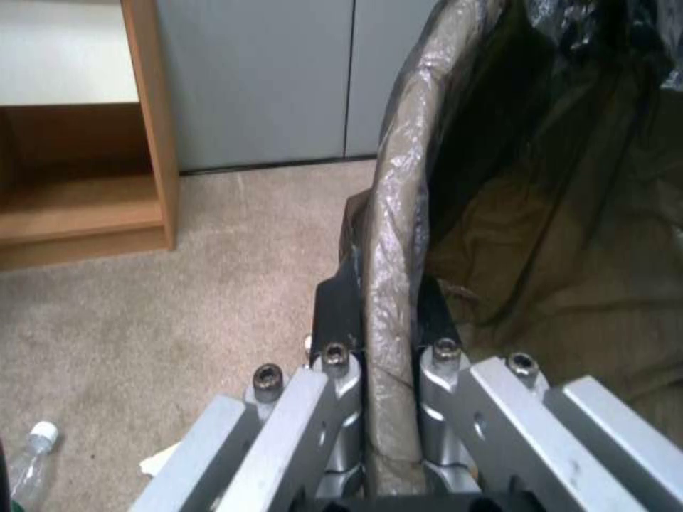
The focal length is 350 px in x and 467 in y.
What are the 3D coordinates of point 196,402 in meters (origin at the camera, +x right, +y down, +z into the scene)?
(-0.252, 0.189, 0.603)

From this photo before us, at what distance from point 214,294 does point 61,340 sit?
290mm

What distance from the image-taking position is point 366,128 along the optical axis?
47.39 inches

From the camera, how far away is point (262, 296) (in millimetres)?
784

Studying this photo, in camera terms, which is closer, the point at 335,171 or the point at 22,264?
the point at 22,264

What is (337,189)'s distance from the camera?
3.672 feet

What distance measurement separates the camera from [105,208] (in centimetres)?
83.6

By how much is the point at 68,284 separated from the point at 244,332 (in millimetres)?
415

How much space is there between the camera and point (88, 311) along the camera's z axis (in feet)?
2.345

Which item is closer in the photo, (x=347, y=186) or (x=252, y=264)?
(x=252, y=264)

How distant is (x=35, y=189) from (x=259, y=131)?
59.1cm

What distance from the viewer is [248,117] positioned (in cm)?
107.2

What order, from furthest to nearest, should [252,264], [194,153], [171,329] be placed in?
[194,153]
[252,264]
[171,329]

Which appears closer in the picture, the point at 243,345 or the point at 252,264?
the point at 243,345

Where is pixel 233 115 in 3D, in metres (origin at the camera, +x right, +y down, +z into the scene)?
(-0.326, -0.333, 1.056)

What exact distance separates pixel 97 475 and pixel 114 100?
0.496 metres

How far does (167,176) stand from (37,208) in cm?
29.7

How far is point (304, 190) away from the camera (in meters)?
1.097

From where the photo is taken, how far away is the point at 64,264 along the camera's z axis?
79.4 centimetres

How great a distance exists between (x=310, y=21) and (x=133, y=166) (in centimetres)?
59.9

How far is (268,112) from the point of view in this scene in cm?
108.2

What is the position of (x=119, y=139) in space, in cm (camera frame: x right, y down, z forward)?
(-64.3, -26.4, 99.9)

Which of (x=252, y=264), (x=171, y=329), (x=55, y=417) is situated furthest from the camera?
(x=252, y=264)
